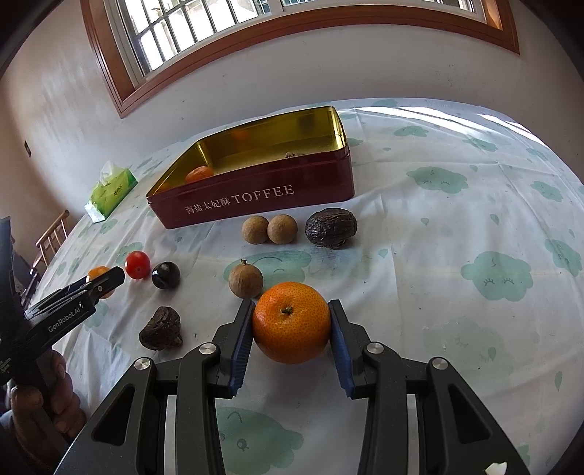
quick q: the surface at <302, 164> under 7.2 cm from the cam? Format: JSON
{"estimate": false}
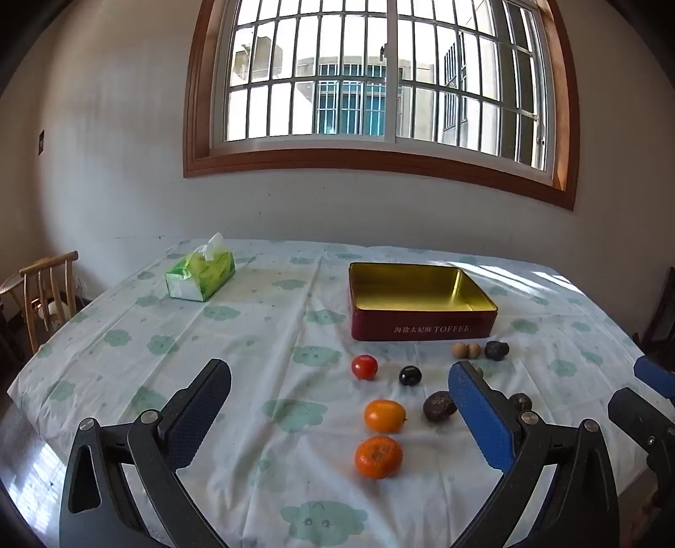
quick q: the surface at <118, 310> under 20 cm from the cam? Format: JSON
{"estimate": false}
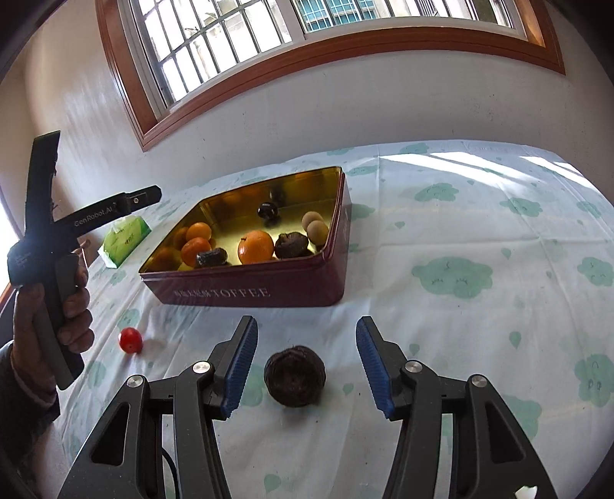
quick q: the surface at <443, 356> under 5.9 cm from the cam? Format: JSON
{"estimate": false}
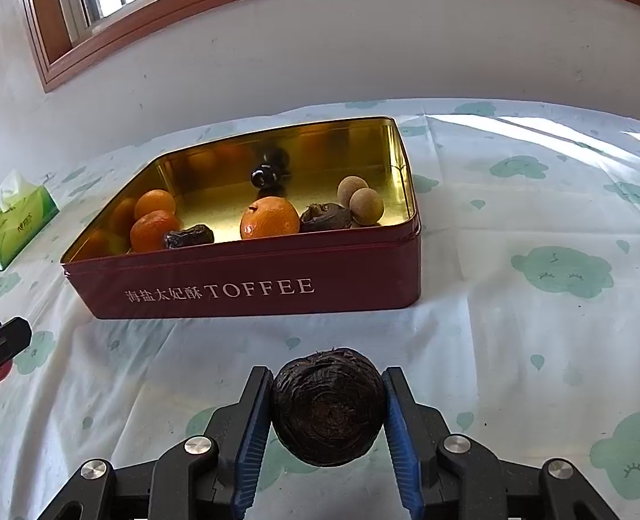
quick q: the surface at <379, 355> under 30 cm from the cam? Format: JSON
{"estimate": true}
